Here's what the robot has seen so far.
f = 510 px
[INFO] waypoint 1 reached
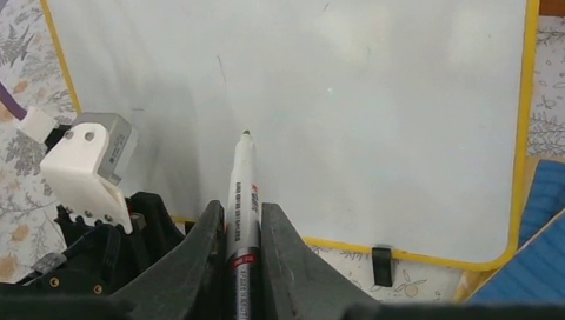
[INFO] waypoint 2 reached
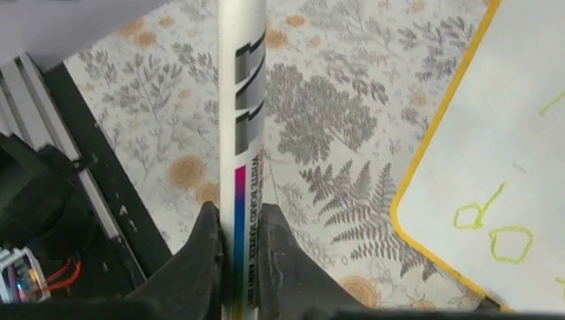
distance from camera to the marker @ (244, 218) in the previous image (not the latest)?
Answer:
5.2 in.
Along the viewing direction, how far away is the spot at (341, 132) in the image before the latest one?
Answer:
13.4 in.
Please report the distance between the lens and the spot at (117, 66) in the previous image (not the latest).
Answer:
15.2 in.
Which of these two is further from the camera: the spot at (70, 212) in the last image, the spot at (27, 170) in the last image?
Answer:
The spot at (70, 212) in the last image.
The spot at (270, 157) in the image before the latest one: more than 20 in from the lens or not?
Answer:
No.
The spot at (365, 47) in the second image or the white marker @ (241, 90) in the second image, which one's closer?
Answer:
The white marker @ (241, 90) in the second image.
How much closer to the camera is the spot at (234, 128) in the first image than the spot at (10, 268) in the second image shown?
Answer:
4.7 in.
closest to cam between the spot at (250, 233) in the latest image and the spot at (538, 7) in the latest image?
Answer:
The spot at (250, 233) in the latest image.
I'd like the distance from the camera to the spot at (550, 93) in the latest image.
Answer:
13.5 in.
